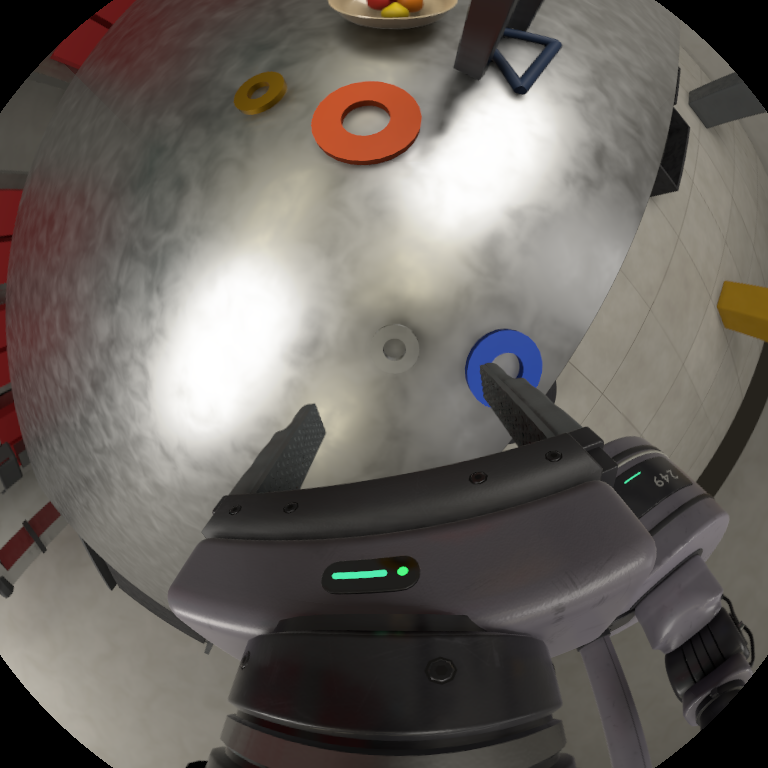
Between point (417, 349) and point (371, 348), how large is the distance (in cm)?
5.2

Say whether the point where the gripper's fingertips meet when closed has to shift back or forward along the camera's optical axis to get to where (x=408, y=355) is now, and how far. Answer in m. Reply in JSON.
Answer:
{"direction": "forward", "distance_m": 0.133}

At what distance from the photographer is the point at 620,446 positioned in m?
0.376

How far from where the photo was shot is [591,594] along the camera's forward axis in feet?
0.092

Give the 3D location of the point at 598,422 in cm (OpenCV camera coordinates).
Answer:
(125.1, 22.5, 131.4)

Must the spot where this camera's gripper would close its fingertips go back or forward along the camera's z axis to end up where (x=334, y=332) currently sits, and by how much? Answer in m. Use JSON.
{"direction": "forward", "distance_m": 0.141}

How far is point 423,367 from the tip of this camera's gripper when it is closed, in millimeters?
157

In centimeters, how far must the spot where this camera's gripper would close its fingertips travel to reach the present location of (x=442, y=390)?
17.0

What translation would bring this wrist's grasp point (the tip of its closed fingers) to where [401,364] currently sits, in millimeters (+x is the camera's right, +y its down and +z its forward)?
(10, -33, 136)

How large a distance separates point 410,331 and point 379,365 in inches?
2.07

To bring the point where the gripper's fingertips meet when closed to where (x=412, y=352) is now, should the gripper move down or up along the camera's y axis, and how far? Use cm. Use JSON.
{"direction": "up", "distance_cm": 4.7}

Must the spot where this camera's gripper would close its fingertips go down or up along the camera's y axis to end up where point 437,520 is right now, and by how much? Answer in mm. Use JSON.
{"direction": "down", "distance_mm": 18}

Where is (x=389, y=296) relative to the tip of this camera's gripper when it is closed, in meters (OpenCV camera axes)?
(-0.004, -0.110, 0.124)

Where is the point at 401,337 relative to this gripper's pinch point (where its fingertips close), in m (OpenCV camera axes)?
(0.009, -0.063, 0.126)

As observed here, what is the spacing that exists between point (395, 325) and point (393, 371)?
2.09 inches

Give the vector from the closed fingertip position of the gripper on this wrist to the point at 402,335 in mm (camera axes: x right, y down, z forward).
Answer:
(10, -65, 125)

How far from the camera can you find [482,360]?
0.315 m

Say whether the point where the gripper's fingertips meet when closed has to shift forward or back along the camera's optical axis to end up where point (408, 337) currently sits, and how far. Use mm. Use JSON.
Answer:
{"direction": "forward", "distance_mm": 126}

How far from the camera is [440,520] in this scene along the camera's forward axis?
5.6 cm

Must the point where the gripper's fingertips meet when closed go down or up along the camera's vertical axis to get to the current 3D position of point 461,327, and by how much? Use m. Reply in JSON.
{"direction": "up", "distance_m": 0.077}
